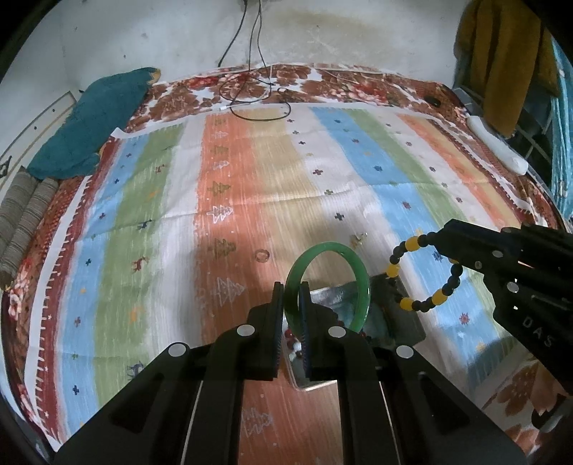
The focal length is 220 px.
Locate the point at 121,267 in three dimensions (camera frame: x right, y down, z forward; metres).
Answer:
(-0.270, 0.050, 0.274)

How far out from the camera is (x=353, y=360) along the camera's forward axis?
6.2cm

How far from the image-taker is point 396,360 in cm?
6.0

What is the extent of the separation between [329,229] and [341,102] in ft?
1.919

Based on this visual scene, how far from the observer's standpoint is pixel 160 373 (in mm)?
52

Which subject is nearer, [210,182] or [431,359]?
[431,359]

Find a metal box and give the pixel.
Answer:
(405, 315)

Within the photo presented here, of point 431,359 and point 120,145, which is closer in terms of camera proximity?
point 431,359

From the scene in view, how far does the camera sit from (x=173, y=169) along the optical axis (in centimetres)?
41.3

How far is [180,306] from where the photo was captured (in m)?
0.247

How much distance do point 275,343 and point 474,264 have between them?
0.378 feet

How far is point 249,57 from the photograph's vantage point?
0.716 metres

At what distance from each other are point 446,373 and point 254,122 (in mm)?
669

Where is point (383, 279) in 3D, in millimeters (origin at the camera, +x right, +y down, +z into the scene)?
(104, 49, 228)

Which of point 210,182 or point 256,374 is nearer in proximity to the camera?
point 256,374

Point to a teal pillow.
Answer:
(97, 122)

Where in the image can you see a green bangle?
[362,275]

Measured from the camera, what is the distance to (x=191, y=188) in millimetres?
377

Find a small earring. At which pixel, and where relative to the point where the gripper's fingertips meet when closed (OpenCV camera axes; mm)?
[358,238], offset (107, -31, 201)

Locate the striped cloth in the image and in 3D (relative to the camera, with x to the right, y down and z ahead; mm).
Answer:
(251,179), at (-73, -106, 398)

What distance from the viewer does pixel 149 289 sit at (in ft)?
0.846

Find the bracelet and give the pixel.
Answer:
[426,274]

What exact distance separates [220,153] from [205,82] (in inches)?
21.63
